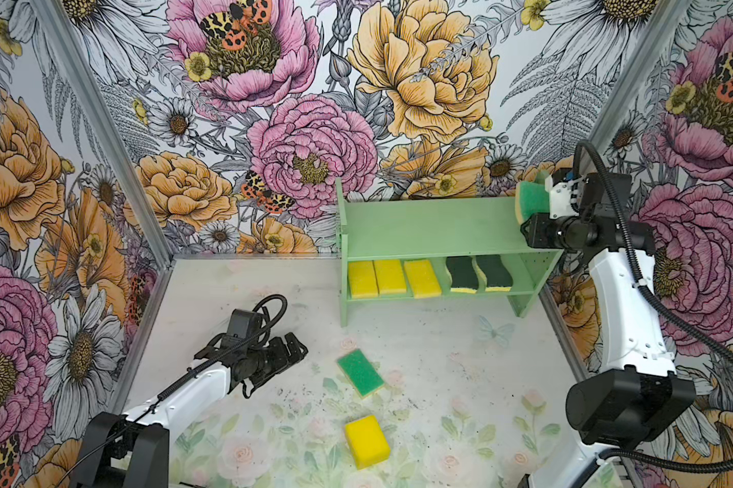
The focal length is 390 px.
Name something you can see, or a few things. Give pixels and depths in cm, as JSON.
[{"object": "yellow sponge lying alone", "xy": [369, 445], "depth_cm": 83.3}]
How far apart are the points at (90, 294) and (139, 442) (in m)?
0.606
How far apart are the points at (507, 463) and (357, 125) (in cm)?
85.6
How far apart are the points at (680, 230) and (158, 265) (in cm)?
134.7
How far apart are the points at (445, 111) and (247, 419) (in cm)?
87.6
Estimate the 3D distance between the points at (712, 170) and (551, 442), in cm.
61.4
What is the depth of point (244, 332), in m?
0.707
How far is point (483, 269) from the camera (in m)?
1.018
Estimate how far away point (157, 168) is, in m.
1.048
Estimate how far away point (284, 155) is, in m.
1.027
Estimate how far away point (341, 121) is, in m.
0.961
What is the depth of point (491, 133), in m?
0.982
